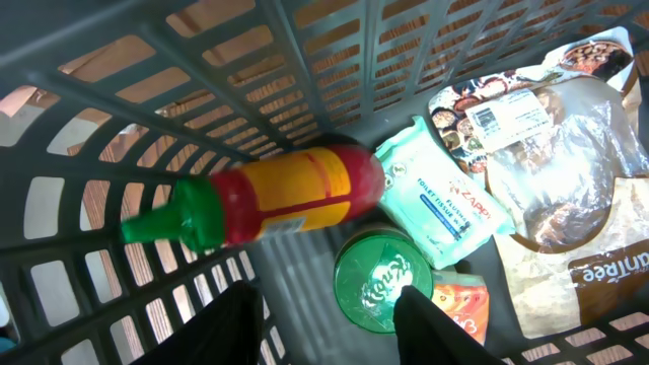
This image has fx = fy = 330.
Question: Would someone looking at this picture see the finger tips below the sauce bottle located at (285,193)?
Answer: yes

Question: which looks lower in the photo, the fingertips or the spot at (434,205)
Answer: the fingertips

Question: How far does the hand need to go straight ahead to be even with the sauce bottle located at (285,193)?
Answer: roughly 3.8 in

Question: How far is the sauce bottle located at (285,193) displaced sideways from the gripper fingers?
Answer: 0.9 in left

